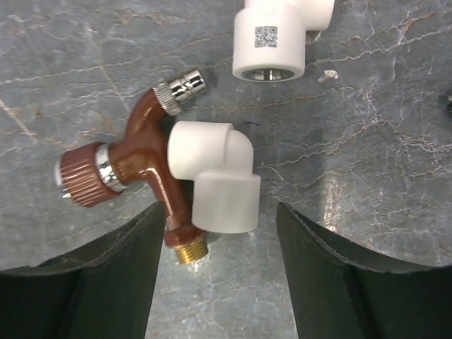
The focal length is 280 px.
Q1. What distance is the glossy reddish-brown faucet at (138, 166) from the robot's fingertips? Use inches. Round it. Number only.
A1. 2

